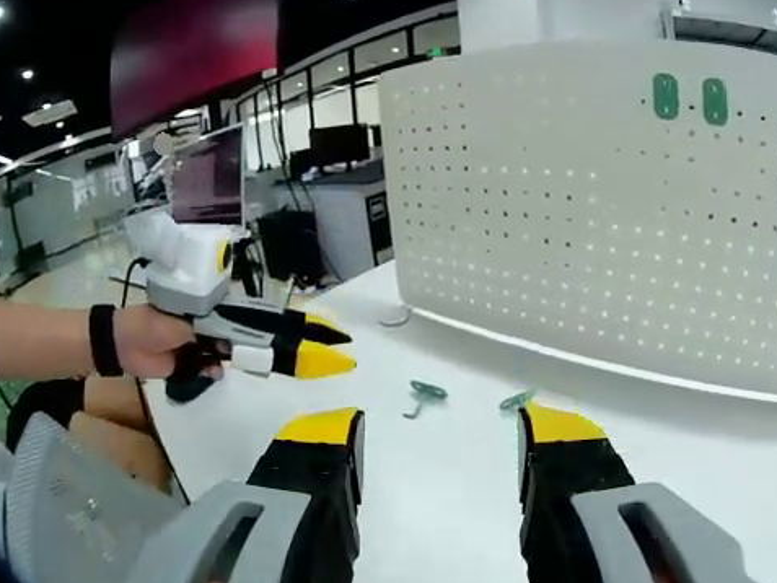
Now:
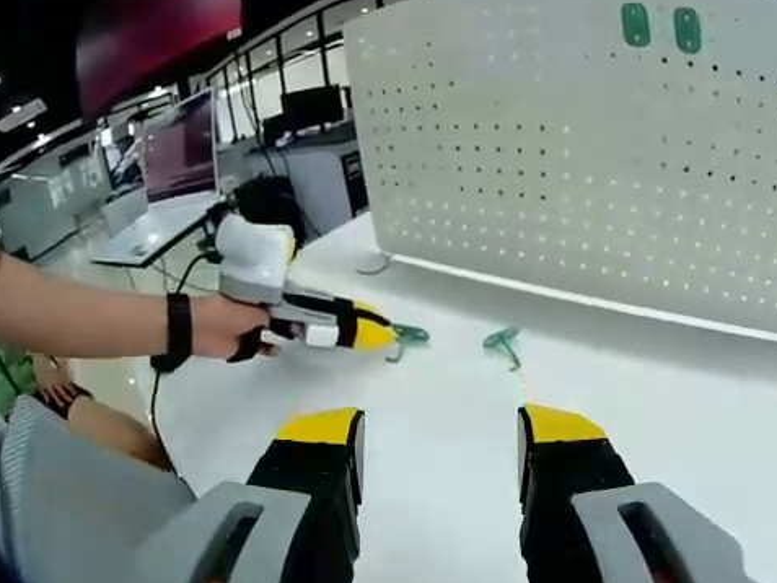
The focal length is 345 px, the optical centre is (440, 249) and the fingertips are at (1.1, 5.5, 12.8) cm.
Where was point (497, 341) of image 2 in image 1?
[514, 403]
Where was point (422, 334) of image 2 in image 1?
[440, 393]
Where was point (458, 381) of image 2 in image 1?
[473, 439]
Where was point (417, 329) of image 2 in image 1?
[436, 388]
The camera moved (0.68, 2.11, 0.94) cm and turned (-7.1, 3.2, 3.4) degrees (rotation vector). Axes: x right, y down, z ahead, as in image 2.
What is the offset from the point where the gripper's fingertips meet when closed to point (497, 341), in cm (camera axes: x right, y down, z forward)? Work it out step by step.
In image 1: (514, 403)
Lens distortion: small
With the camera's turn undone = (514, 403) rotated by (7.1, -3.2, -3.4) degrees = (498, 349)
Disparity in y = 349 - 341 = 8 px, too small to triangulate
Estimated depth: about 34.1 cm
Right of the camera: about 5.9 cm
Down from the camera: about 9.4 cm
Offset = (right, down, depth) - fingertips = (5.9, 9.4, 34.1) - (1.1, 5.5, 12.8) = (4.8, 3.9, 21.3) cm
Is that point where the fingertips would close? no
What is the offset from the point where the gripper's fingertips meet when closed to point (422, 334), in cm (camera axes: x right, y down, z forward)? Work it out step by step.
In image 1: (440, 393)
Lens distortion: too large to triangulate
Estimated depth: about 36.5 cm
Right of the camera: about -1.9 cm
Down from the camera: about 9.2 cm
Offset = (right, down, depth) - fingertips = (-1.9, 9.2, 36.5) - (1.1, 5.5, 12.8) = (-3.0, 3.7, 23.7) cm
Is that point where the fingertips would close? no
